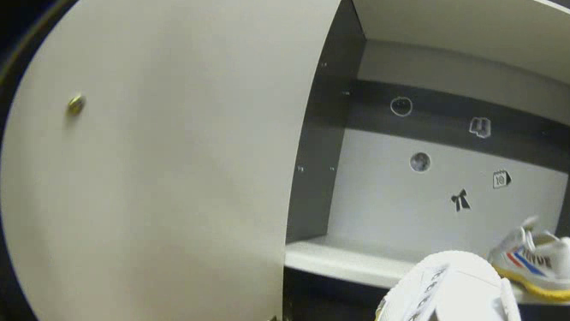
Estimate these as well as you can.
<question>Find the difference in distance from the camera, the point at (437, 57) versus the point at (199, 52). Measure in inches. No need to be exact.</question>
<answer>Roughly 12 in.</answer>
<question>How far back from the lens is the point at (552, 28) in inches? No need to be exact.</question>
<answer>Around 8 in.</answer>
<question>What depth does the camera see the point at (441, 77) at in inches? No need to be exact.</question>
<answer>The point at (441, 77) sits about 17 in away.</answer>
